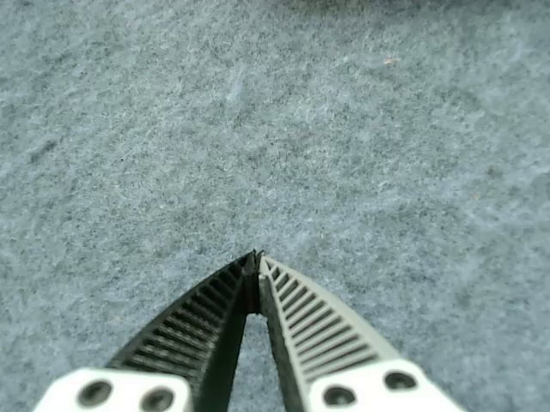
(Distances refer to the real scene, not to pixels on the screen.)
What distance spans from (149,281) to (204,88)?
0.080 metres

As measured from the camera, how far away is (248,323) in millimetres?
142

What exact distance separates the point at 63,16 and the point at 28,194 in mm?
82

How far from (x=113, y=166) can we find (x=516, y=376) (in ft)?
0.540

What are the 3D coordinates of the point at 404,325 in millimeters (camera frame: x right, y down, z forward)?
(44, 40, 131)

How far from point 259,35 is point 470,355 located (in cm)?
13.8

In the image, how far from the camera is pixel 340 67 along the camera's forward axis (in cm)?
14.5

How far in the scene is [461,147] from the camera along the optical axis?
0.133 metres

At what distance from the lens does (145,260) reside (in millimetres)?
153

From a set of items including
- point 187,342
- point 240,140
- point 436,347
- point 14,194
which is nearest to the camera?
point 187,342

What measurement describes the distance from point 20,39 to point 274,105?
0.128 metres

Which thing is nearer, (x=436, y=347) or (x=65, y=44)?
(x=436, y=347)

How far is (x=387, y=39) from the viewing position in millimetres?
142

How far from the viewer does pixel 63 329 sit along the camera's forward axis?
0.519 feet

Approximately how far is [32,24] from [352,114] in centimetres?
15.4

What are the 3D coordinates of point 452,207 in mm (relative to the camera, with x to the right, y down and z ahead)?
(60, 0, 131)

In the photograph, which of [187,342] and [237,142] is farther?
[237,142]

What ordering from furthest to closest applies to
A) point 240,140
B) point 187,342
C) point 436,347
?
point 240,140, point 436,347, point 187,342

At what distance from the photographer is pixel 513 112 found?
130mm

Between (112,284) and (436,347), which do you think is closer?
(436,347)

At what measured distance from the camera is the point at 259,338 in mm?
141

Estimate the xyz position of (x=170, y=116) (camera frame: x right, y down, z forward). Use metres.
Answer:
(-0.042, -0.036, 0.158)

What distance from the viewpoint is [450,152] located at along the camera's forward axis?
13.3 cm
